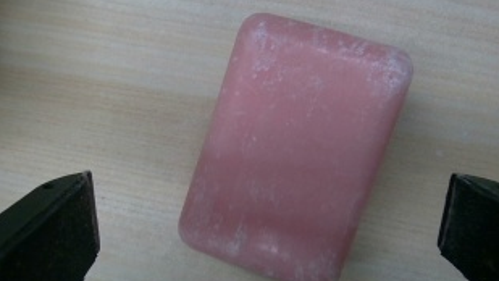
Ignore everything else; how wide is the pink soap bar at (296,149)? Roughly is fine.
approx. 0.05 metres
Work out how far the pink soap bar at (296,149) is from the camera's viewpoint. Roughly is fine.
approx. 0.10 metres
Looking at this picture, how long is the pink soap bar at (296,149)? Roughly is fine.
approx. 0.07 metres
